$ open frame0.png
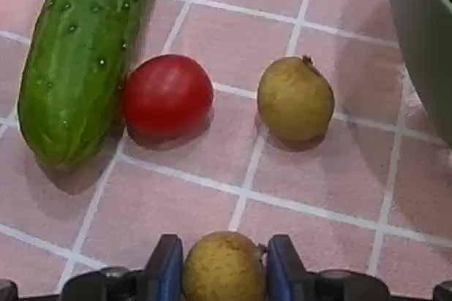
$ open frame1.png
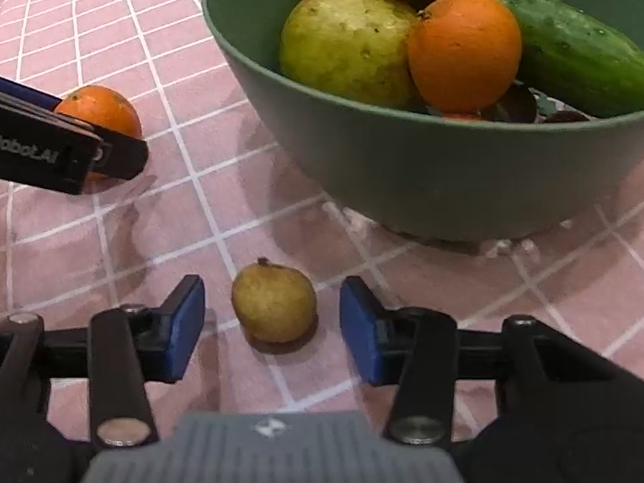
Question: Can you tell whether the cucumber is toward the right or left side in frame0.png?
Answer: Left.

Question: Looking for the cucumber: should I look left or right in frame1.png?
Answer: Right.

